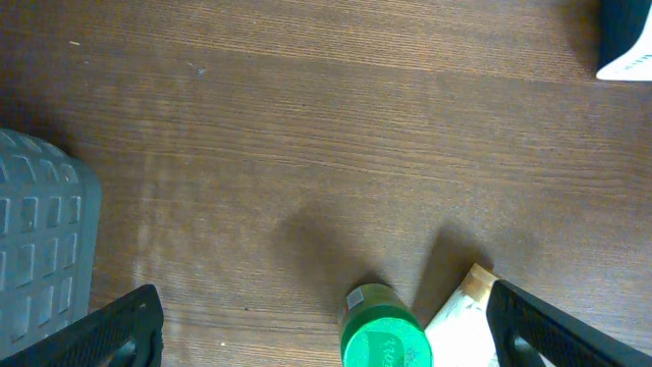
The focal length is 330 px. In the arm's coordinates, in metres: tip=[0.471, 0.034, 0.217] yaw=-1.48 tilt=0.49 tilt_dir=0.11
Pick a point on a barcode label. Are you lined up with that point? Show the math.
Barcode label: pixel (354, 299)
Spot straight below the gripper: (326, 227)
Error right in the picture ≈ 0.025 m
Error up in the picture ≈ -0.059 m
Picture right, in the arm's axes = (cos(yaw), sin(yaw)) = (cos(-1.48), sin(-1.48)) = (0.091, -0.996)
Picture up, in the arm's axes = (-sin(yaw), cos(yaw)) = (0.996, 0.091)
Move = error right · picture right + error up · picture up = 0.025 · (0.091, -0.996) + (-0.059) · (0.996, 0.091) = (-0.056, -0.030) m
New position = tip + move = (0.471, 0.034) + (-0.056, -0.030) = (0.415, 0.004) m
Length of the move = √((-0.056)² + (-0.030)²) = 0.064 m
Lined up (within 0.02 m)? 0.064 ≥ 0.02, so no
